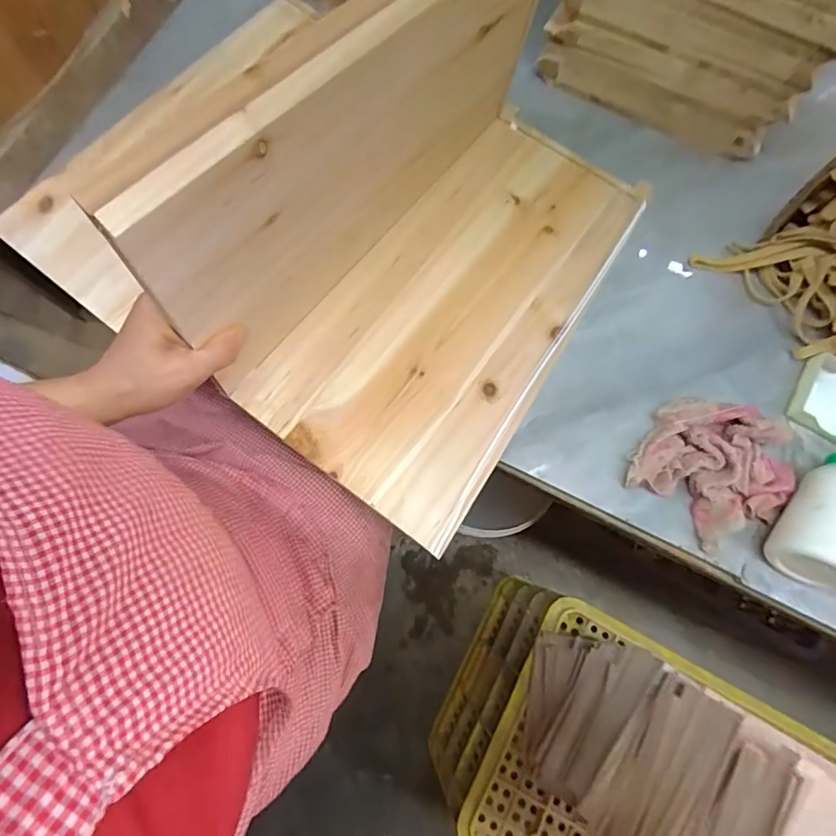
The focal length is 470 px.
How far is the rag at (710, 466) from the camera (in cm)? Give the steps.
Edges: (624, 477), (796, 478)
True span ~ 15.4 cm
Span in the image = sqrt((796 - 624)**2 + (478 - 477)**2) = 172 px
Depth = focal length * true span / span in the image = 470 * 15.4 / 172 = 42.1 cm
